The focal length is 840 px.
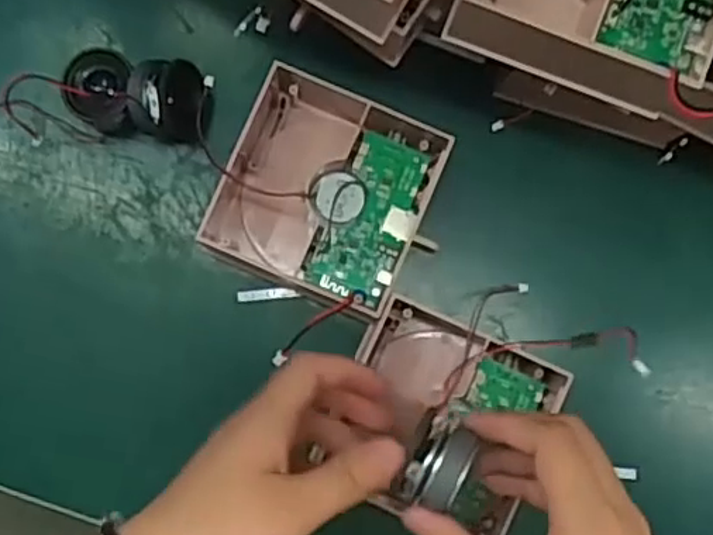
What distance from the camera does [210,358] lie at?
0.466m

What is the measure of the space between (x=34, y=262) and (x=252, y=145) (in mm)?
137

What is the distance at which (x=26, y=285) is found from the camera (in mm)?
460

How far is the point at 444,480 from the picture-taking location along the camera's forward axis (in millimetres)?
324

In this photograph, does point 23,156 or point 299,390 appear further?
point 23,156

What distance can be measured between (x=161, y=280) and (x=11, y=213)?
91 mm

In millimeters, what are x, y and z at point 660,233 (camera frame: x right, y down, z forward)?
(179, -20, 501)

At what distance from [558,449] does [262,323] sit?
202 millimetres

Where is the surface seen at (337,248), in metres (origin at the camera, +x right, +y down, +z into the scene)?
(-0.010, -0.010, 0.429)

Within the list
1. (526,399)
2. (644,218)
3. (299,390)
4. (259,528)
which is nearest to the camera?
(259,528)

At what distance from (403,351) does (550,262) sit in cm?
11.8

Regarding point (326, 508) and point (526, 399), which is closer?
point (326, 508)

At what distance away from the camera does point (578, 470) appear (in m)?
0.304

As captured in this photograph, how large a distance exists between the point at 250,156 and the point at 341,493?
0.206 metres

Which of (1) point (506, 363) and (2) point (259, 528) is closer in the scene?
(2) point (259, 528)

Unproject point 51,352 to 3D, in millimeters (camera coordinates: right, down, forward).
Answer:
(-169, 47, 459)

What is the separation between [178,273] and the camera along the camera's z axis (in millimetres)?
461

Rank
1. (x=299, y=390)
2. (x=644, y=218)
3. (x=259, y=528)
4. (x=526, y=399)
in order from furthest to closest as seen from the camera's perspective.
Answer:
(x=644, y=218), (x=526, y=399), (x=299, y=390), (x=259, y=528)

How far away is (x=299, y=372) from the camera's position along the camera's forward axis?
347mm

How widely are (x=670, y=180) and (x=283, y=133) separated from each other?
223mm

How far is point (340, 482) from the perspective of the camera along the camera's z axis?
317 millimetres

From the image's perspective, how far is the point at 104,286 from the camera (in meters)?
0.459

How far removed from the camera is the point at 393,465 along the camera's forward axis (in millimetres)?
321
